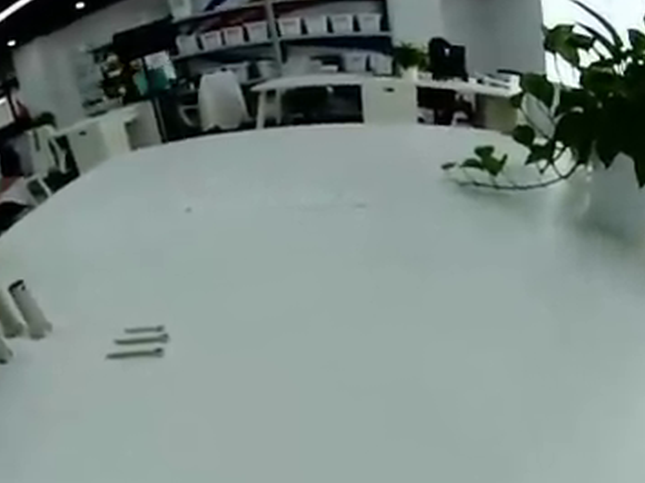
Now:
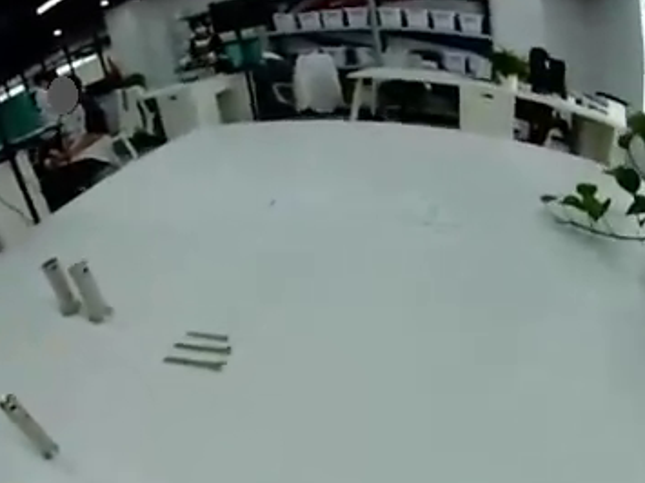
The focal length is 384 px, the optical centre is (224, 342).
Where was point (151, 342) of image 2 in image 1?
[92, 344]
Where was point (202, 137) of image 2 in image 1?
[115, 163]
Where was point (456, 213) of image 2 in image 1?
[364, 193]
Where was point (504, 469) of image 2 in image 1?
[447, 392]
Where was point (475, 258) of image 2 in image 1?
[385, 227]
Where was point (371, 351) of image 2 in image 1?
[299, 317]
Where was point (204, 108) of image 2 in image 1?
[113, 139]
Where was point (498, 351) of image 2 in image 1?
[420, 297]
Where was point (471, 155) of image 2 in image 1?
[377, 143]
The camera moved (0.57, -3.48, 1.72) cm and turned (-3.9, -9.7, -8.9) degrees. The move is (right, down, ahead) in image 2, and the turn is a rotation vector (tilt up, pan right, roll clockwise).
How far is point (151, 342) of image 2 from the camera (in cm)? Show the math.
Same point in image 1: (92, 344)
Lens distortion: small
Without the rotation = (92, 344) rotated by (3.9, 9.7, 8.9) degrees = (164, 304)
Shift in y = 304 - 342 = -38 px
Pixels from centre = 304 - 342 = -38 px
Depth = (focal length * move down - pixels from centre * move ahead) / shift = (384 * (-3.48) - (-38) * 1.72) / (-38) = (-1336.32 - (-65.36)) / (-38) = -1270.96 / (-38) = 33.4 cm
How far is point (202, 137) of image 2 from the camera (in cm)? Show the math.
Same point in image 1: (115, 163)
Lens distortion: too large to triangulate
Estimated depth: about 95.6 cm
